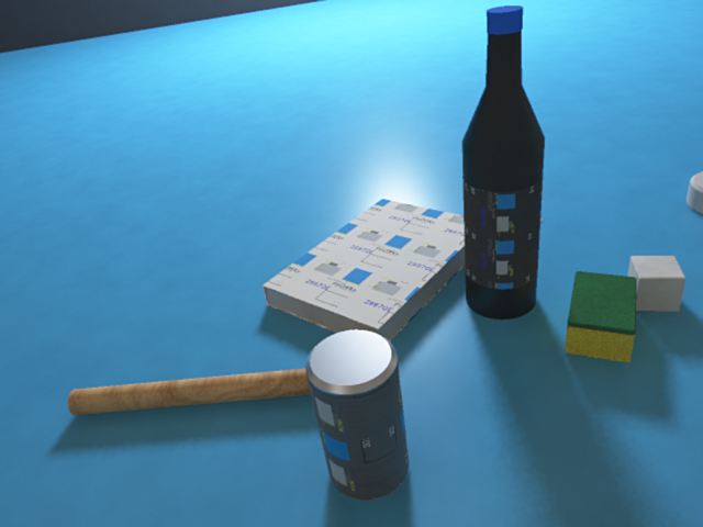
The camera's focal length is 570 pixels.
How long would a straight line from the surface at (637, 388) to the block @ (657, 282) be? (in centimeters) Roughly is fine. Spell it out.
twelve centimetres
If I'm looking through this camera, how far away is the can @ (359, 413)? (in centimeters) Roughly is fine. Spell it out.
thirty-nine centimetres
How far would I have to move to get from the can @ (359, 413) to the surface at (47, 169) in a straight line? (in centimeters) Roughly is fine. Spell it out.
one hundred eight centimetres
